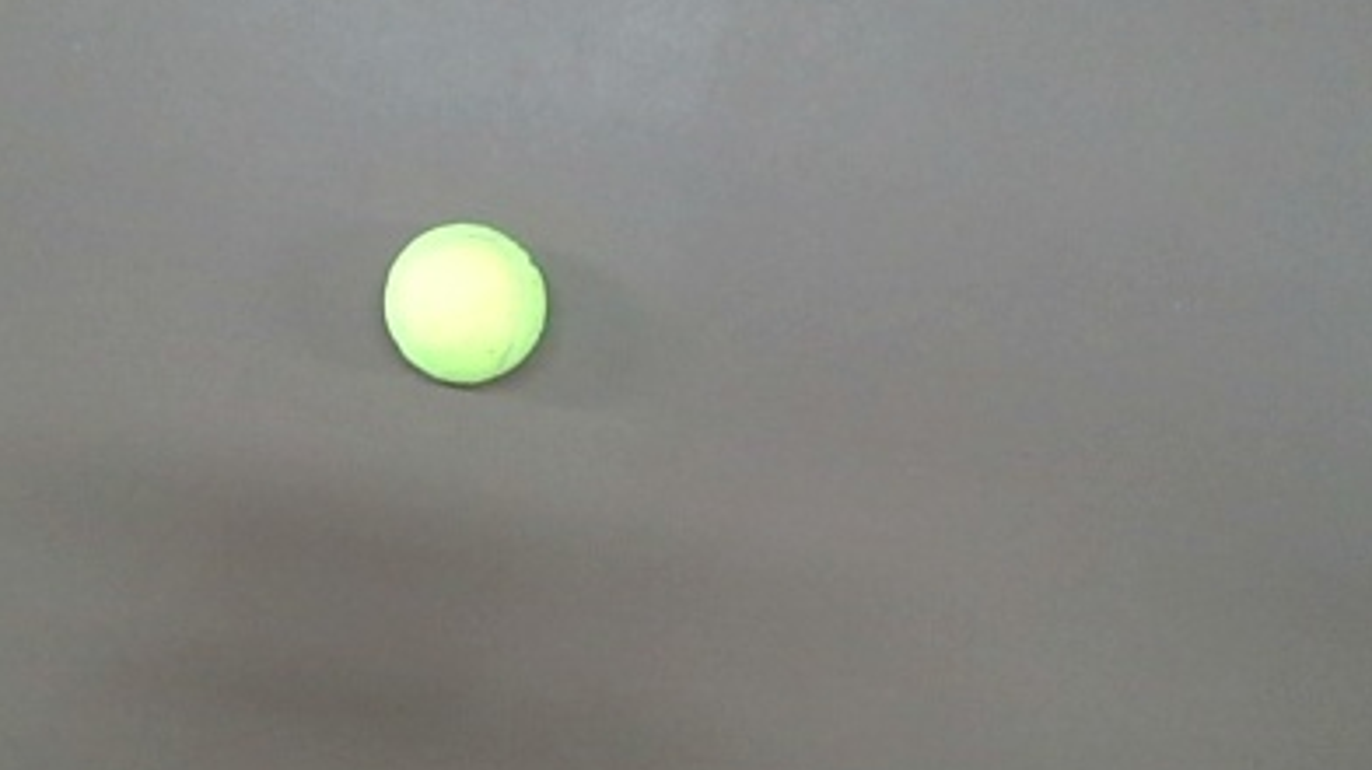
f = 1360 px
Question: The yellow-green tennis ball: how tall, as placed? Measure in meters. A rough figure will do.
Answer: 0.04 m

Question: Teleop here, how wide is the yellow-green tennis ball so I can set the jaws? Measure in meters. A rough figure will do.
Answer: 0.07 m

